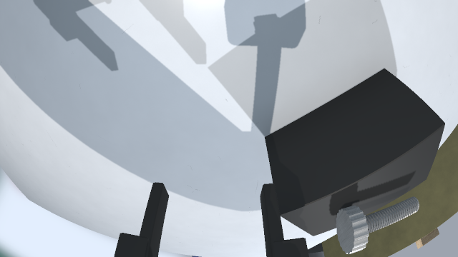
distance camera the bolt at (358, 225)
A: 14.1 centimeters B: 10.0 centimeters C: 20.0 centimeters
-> B
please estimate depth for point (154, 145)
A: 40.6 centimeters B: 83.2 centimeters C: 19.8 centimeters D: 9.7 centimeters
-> C
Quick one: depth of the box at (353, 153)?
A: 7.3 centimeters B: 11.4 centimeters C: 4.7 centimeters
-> B
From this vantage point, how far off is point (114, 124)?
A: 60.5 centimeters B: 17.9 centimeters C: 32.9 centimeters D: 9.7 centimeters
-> B
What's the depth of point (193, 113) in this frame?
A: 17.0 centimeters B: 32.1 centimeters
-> A
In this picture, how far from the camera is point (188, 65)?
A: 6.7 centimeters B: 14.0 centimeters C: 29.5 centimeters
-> B
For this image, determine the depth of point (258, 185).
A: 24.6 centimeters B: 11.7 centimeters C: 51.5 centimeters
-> A
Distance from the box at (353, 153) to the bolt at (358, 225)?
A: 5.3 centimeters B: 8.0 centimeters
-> A
